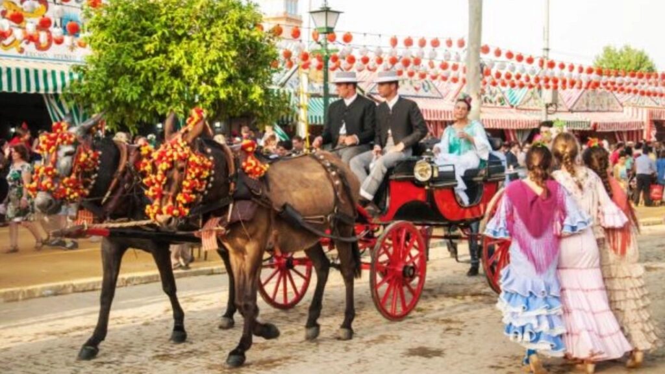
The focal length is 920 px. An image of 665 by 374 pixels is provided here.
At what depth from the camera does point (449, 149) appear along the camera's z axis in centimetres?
1103

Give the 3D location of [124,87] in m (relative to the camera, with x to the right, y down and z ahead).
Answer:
(-3.96, -1.90, 17.56)

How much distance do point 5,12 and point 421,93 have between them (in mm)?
15242

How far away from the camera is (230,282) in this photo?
8.84m

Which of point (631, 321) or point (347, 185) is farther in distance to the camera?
point (347, 185)

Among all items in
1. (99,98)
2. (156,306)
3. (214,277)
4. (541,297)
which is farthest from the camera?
(99,98)

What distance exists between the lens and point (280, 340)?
8.23m

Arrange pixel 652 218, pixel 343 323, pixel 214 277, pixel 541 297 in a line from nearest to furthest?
pixel 541 297 < pixel 343 323 < pixel 214 277 < pixel 652 218

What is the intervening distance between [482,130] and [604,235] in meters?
3.95

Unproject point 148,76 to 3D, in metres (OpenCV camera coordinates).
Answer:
(-3.55, -2.13, 17.78)

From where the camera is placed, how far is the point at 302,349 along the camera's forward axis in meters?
7.86

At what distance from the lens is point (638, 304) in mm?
6996

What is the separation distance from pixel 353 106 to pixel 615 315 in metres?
3.99

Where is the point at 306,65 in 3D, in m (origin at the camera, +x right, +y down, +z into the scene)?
(-0.65, -3.06, 23.31)

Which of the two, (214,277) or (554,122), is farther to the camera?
(554,122)

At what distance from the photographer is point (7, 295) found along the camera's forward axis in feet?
35.8

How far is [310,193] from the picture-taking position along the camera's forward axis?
8359mm

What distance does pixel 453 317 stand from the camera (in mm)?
9258

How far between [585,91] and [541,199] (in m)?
36.0

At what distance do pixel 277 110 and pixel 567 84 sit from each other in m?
18.9

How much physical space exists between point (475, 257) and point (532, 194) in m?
5.61

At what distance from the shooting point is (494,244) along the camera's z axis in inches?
412

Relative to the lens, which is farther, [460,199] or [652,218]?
[652,218]
